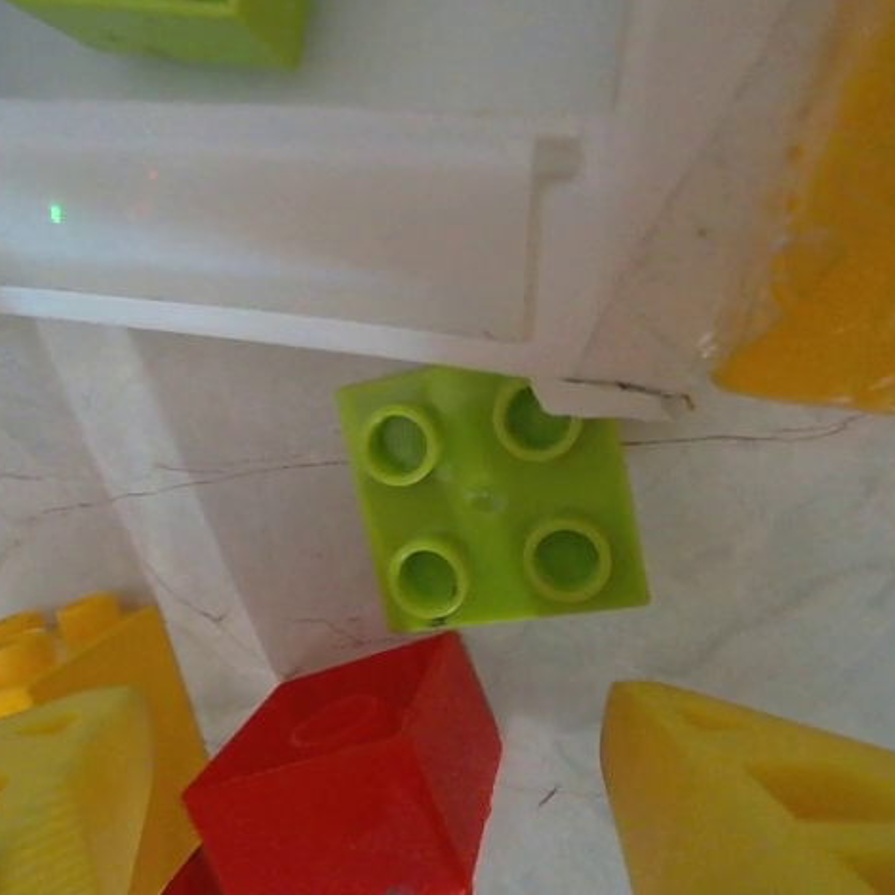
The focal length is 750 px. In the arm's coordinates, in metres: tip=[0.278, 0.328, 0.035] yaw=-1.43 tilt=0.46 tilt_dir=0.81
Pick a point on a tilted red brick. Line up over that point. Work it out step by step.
Tilted red brick: at (351, 781)
Spot straight below the gripper: (374, 722)
Error right in the image ≈ -0.001 m
Error up in the image ≈ -0.004 m
Image right, in the arm's axes = (cos(yaw), sin(yaw)) = (cos(-1.43), sin(-1.43)) = (0.140, -0.990)
Image up, in the arm's axes = (-sin(yaw), cos(yaw)) = (0.990, 0.140)
Move = error right × image right + error up × image up = -0.001 × (0.140, -0.990) + (-0.004) × (0.990, 0.140) = (-0.004, 0.000) m
Goal = tip + move = (0.278, 0.328) + (-0.004, 0.000) = (0.274, 0.328) m
Distance to move = √((-0.004)² + 0.000²) = 0.004 m
Lined up already (within 0.02 m)? 0.004 < 0.02, so yes
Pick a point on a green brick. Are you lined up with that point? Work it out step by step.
Green brick: at (496, 496)
Spot straight below the gripper: (374, 722)
Error right in the image ≈ 0.015 m
Error up in the image ≈ 0.028 m
Image right, in the arm's axes = (cos(yaw), sin(yaw)) = (cos(-1.43), sin(-1.43)) = (0.140, -0.990)
Image up, in the arm's axes = (-sin(yaw), cos(yaw)) = (0.990, 0.140)
Move = error right × image right + error up × image up = 0.015 × (0.140, -0.990) + 0.028 × (0.990, 0.140) = (0.030, -0.011) m
Goal = tip + move = (0.278, 0.328) + (0.030, -0.011) = (0.308, 0.317) m
Distance to move = √(0.030² + (-0.011)²) = 0.032 m
Lined up (within 0.02 m)? 0.032 ≥ 0.02, so no
